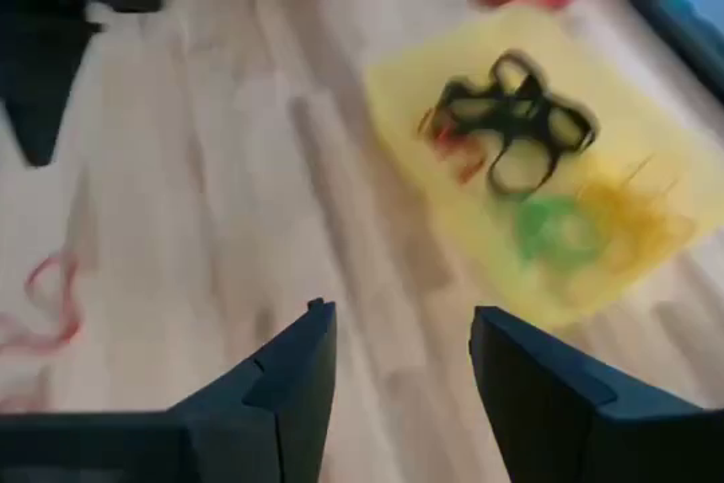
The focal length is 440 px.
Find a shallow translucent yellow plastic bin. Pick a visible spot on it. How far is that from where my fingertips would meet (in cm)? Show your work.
Where the fingertips would meet: pixel (410, 317), depth ≈ 10.9 cm
Shallow translucent yellow plastic bin: pixel (646, 160), depth ≈ 36.4 cm
Ahead = object depth - fingertip depth = 36.4 - 10.9 = 25.5 cm
Right of the fingertips ≈ 22.4 cm
Down from the fingertips ≈ -8.8 cm
Distance = sqrt(ahead^2 + right^2 + down^2) = sqrt(25.5^2 + 22.4^2 + (-8.8)^2) = 35.1 cm
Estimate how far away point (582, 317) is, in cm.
32.8
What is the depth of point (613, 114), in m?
0.409
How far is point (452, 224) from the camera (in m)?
0.365
